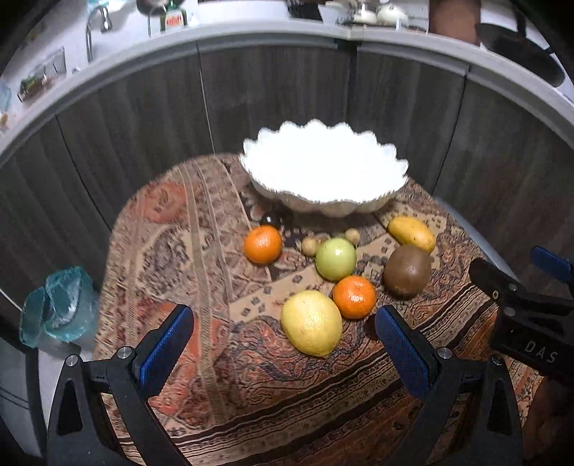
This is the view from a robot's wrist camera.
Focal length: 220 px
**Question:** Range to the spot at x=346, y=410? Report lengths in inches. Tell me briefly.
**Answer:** 6.0 in.

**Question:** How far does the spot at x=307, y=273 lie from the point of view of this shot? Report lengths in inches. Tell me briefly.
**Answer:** About 10.3 in from the camera.

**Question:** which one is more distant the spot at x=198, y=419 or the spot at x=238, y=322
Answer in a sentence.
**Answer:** It's the spot at x=238, y=322.

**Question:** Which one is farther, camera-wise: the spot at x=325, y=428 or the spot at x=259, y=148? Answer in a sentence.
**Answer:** The more distant is the spot at x=259, y=148.

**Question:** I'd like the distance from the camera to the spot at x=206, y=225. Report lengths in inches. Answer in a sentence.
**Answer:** Its depth is about 12.6 in.

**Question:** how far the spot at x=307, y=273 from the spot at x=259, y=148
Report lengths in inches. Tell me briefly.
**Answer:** Estimated: 10.2 in.

